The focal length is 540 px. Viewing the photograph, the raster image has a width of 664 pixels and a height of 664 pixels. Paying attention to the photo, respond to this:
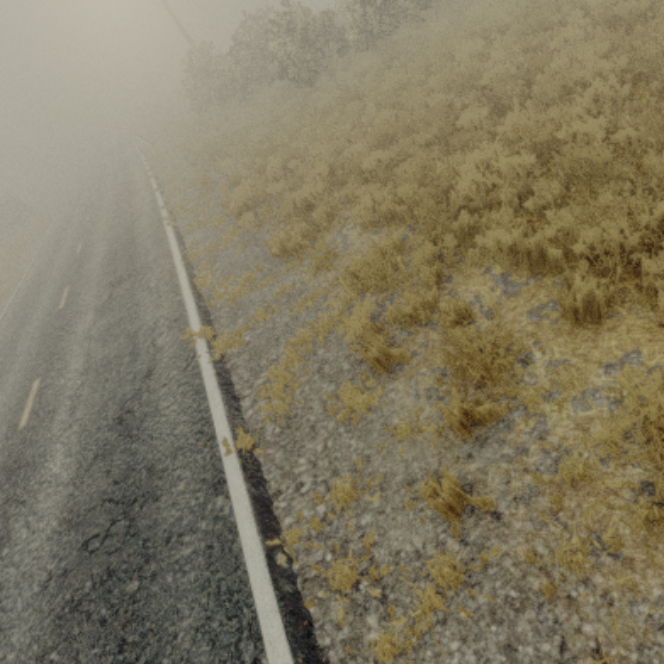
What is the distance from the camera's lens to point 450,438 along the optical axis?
4.73 metres

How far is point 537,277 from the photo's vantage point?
18.4 ft

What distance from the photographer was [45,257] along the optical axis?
24061 mm

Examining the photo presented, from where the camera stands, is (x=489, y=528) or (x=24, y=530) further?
(x=24, y=530)

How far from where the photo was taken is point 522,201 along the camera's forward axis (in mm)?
6819

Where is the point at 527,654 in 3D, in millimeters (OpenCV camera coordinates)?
(1103, 1807, 3389)

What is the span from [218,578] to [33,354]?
404 inches

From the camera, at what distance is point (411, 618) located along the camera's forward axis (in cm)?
389

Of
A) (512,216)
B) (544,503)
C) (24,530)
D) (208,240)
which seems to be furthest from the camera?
(208,240)

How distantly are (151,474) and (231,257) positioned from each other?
5.48 m

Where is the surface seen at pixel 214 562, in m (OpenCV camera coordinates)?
(-1.03, 1.97, 4.97)

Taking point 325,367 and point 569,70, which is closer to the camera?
point 325,367

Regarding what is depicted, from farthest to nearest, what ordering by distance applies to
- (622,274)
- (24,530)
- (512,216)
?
(24,530) → (512,216) → (622,274)

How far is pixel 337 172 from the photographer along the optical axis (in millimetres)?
10331

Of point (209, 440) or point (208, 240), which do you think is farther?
point (208, 240)

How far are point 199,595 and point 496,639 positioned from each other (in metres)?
2.47

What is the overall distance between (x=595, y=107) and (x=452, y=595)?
19.4 ft

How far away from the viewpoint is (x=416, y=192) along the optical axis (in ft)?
26.3

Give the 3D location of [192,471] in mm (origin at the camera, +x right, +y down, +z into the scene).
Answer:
(-1528, 1479, 6090)

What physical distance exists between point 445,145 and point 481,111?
3.38ft

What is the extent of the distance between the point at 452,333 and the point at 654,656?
7.58 feet

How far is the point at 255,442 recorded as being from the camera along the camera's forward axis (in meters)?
6.09

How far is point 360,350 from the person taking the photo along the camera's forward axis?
6186 mm
